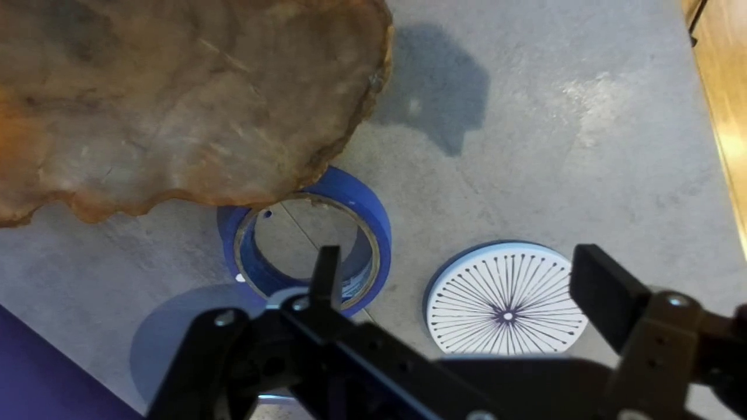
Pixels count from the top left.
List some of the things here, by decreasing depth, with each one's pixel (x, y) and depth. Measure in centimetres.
white round coaster: [504, 298]; 26.7 cm
blue tape roll: [365, 270]; 25.3 cm
brown wooden slab: [107, 107]; 21.3 cm

